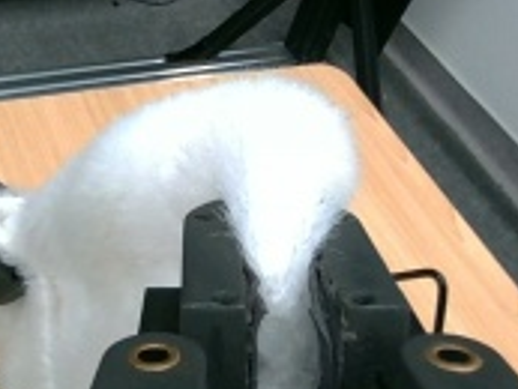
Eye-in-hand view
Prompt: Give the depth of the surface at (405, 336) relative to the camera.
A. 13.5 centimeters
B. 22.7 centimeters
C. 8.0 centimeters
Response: C

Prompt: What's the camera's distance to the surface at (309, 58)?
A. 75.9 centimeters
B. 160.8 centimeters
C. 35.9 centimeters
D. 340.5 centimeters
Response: B

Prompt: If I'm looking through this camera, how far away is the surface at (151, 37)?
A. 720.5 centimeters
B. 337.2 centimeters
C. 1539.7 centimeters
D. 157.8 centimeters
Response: D

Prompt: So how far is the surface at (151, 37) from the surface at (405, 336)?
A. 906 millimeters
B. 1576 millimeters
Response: B

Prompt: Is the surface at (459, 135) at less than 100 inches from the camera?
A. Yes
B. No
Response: A

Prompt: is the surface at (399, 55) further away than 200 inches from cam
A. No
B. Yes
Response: A

